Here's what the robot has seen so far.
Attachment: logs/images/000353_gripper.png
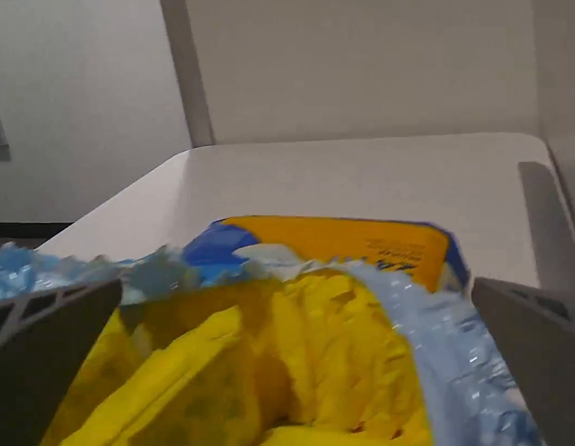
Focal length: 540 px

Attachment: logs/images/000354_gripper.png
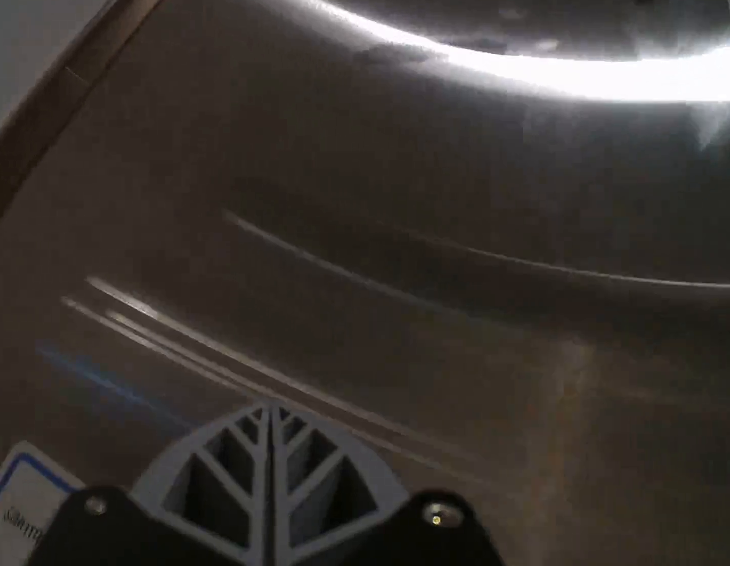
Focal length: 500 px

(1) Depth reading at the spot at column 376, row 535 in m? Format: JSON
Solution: {"result_m": 0.074}
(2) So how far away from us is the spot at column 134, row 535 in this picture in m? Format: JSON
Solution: {"result_m": 0.069}
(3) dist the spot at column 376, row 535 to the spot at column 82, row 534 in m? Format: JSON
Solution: {"result_m": 0.045}
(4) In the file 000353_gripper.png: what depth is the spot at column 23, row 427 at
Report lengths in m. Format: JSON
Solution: {"result_m": 0.083}
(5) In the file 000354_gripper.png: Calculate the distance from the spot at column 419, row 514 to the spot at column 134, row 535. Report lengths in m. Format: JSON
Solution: {"result_m": 0.045}
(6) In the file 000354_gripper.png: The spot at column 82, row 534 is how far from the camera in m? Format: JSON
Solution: {"result_m": 0.067}
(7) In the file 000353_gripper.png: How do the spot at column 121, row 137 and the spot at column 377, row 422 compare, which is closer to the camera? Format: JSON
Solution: {"result": "spot at column 377, row 422"}
